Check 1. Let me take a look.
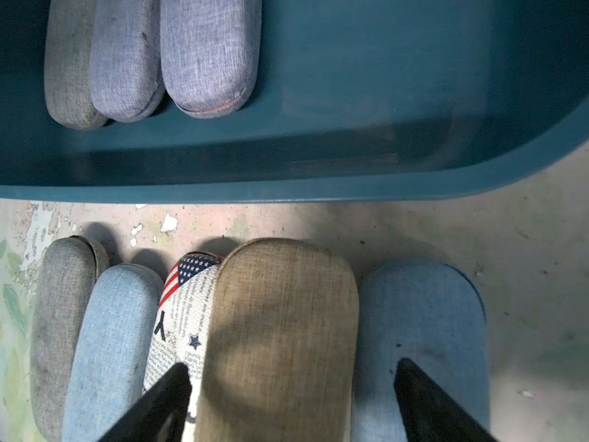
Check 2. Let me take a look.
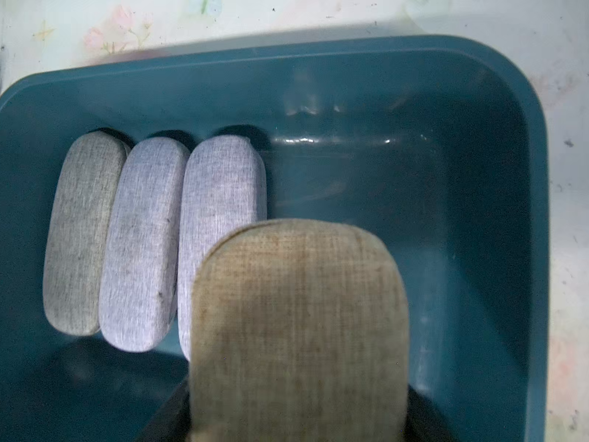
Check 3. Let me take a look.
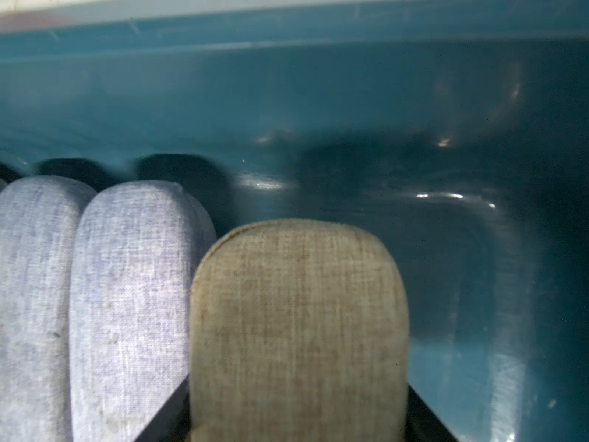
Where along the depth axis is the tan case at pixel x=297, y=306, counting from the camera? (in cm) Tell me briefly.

6.5cm, roughly.

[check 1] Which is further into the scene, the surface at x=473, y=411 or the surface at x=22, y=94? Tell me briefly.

The surface at x=22, y=94.

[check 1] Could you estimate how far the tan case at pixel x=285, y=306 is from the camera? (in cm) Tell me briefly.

9.5cm, roughly.

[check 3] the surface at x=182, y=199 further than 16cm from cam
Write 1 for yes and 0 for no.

0

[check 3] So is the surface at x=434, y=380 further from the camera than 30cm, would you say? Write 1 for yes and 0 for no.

0

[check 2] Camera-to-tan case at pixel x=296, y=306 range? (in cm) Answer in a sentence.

The depth is 6.3cm.

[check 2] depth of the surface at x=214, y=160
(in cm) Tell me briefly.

Roughly 18.1cm from the viewpoint.

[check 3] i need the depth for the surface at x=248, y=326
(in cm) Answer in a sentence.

It's roughly 6.4cm from the lens.

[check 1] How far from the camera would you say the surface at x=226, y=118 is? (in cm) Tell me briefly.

18.2cm or so.

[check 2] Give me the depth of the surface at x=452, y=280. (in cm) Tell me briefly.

Looks like 17.9cm.

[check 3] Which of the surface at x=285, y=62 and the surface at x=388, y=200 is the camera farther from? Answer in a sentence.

The surface at x=388, y=200 sits farther back.

